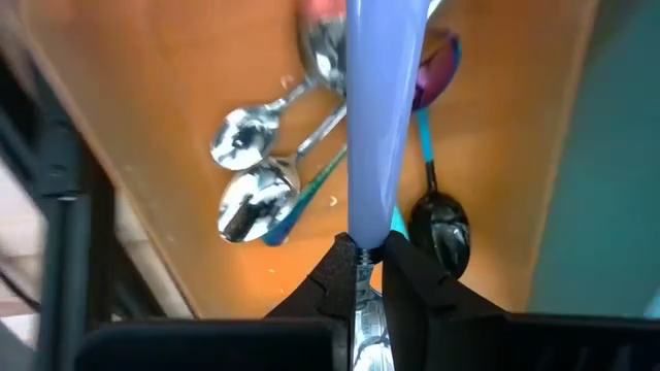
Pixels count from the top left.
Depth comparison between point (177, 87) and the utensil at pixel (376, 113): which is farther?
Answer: Point (177, 87).
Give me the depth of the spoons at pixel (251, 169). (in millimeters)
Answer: 199 millimeters.
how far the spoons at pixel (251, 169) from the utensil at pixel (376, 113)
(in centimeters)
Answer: 13.4 centimeters.
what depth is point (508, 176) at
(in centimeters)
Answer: 22.8 centimeters.
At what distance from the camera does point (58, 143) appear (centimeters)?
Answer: 14.8 centimeters.
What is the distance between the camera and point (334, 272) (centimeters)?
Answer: 7.7 centimeters.
